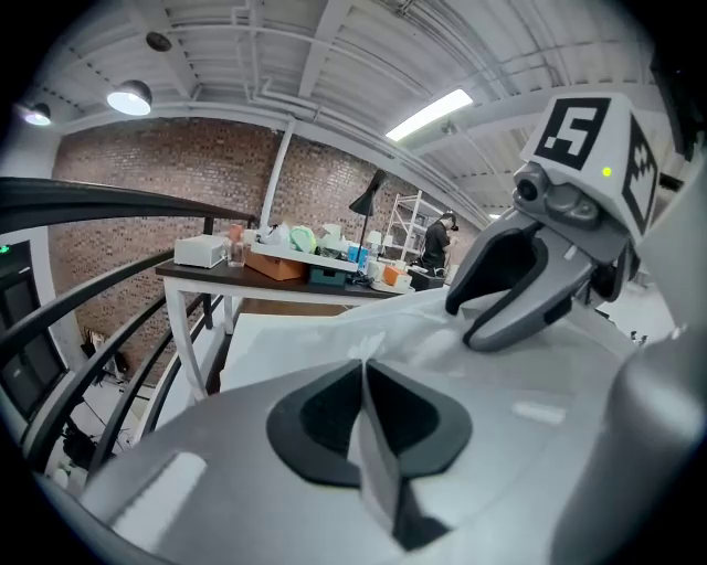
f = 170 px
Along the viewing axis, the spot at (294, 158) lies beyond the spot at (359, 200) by 1.39 m.
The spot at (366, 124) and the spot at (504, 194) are 3.43 m apart.
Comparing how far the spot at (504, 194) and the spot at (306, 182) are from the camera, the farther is the spot at (504, 194).
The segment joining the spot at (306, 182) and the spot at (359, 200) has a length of 2.10 m.
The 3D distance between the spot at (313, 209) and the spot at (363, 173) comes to 1.10 m.
